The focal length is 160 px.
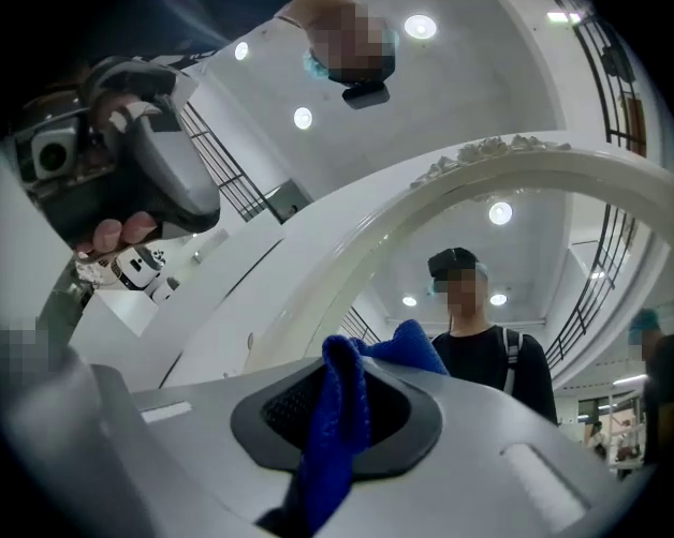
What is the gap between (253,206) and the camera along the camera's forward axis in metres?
3.63

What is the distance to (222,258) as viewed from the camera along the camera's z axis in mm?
922

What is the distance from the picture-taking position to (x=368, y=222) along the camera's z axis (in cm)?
25.7

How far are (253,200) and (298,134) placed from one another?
82.80 inches

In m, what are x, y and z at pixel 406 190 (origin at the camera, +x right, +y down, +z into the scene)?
(0.131, -0.151, 0.280)

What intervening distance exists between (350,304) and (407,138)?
4.07m

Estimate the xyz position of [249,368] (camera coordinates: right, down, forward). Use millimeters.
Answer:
(-91, 103, 141)

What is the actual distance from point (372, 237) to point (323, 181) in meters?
4.78

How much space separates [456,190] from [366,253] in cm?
22.0

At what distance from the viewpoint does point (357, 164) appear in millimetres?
3672

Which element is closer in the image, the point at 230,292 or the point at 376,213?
the point at 376,213

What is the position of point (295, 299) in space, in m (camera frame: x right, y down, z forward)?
(-0.053, 0.039, 0.204)

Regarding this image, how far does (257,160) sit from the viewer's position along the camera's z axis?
3.70 m

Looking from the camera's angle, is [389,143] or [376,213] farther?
[389,143]

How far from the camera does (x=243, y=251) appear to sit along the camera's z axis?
1.01 meters

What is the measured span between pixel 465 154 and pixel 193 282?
1275 millimetres

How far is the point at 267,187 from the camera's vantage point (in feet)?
12.68

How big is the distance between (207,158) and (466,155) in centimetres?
487.4

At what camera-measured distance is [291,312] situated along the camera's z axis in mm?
189

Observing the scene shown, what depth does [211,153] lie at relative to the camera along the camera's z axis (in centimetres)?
289.7

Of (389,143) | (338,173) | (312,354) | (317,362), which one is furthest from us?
(338,173)

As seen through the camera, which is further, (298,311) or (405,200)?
(405,200)

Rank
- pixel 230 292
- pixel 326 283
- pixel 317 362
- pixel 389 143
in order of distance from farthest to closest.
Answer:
pixel 389 143, pixel 230 292, pixel 326 283, pixel 317 362
